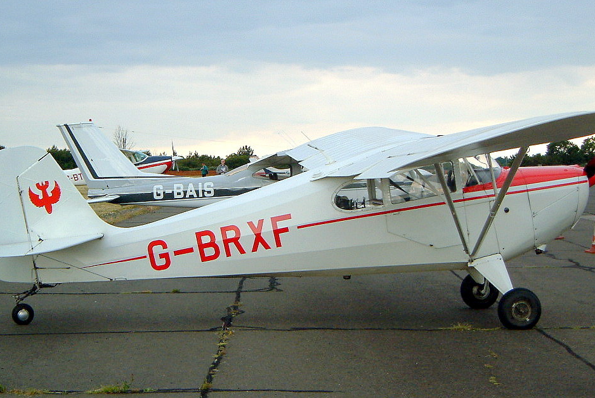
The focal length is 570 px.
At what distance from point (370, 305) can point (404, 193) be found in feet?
6.19

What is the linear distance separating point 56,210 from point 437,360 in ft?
14.6

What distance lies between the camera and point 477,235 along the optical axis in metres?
6.68

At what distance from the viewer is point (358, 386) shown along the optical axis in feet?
16.2

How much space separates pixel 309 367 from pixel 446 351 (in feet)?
4.83

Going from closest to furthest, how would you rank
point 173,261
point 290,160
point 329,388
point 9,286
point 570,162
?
1. point 329,388
2. point 173,261
3. point 9,286
4. point 290,160
5. point 570,162

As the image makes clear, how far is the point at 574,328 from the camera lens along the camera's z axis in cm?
654

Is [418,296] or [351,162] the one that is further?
[418,296]

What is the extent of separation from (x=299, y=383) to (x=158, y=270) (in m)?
2.25

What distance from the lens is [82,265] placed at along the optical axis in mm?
6387

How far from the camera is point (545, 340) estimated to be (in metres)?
6.11

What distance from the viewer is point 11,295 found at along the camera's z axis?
840 cm

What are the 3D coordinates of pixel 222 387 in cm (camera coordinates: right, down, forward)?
(-65, 164, 490)

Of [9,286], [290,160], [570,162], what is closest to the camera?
[9,286]

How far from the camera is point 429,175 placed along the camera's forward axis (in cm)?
677

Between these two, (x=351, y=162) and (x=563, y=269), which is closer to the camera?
(x=351, y=162)

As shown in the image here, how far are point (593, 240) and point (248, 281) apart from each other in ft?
24.6

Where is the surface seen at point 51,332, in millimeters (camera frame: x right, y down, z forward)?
(-2850, 1548, 6517)

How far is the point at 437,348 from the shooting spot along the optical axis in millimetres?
5898

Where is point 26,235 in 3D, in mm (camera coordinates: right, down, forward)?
(-3011, 402, 6264)

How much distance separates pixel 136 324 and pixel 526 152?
193 inches

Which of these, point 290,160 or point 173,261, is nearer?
point 173,261

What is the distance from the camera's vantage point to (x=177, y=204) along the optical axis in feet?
54.5
